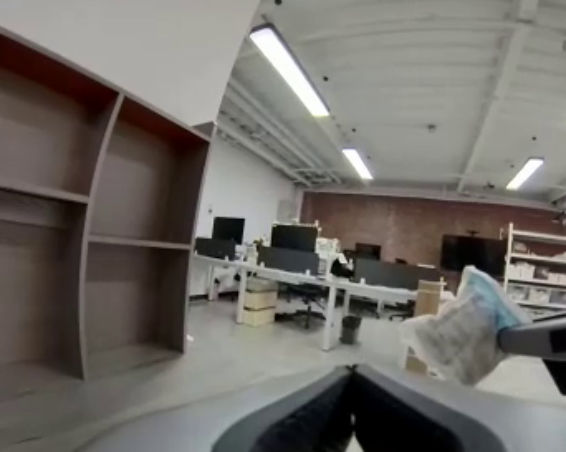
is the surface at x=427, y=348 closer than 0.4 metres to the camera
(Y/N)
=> Y
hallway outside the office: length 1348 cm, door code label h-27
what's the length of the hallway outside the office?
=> 1348 cm
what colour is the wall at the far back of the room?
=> reddish brown
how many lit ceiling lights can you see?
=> three lights
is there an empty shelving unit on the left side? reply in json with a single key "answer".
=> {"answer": "yes"}
